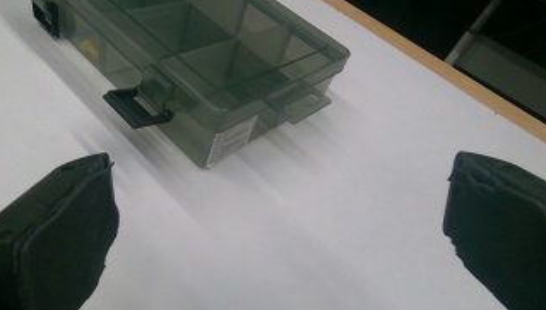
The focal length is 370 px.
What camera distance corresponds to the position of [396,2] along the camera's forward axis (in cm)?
159.1

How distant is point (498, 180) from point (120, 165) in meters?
0.168

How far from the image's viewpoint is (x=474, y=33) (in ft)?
4.857

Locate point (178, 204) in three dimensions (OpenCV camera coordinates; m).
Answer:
(-0.048, 0.025, 0.186)

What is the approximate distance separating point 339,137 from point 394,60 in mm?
163

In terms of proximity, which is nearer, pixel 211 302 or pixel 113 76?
pixel 211 302

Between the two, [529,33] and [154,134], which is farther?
[529,33]

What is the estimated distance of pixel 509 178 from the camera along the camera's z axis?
7.9cm

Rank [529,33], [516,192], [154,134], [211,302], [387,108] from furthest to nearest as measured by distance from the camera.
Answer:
[529,33]
[387,108]
[154,134]
[211,302]
[516,192]

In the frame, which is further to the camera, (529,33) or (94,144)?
(529,33)

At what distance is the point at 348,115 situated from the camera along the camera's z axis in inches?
11.46

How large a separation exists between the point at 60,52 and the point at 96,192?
202 mm

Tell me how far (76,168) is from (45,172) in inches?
4.58

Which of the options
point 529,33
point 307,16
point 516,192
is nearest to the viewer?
point 516,192

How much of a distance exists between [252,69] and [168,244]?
0.117 meters

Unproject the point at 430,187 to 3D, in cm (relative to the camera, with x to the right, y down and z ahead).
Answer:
(10.8, 2.2, 26.4)

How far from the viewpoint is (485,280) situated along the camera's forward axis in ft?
0.274

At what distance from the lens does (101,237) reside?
0.079 m

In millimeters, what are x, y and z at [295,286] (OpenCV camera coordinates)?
(10, 62, 178)

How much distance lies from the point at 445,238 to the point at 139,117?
0.192m

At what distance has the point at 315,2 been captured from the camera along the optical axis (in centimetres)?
42.9

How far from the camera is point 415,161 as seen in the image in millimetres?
279

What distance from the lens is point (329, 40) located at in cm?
26.4
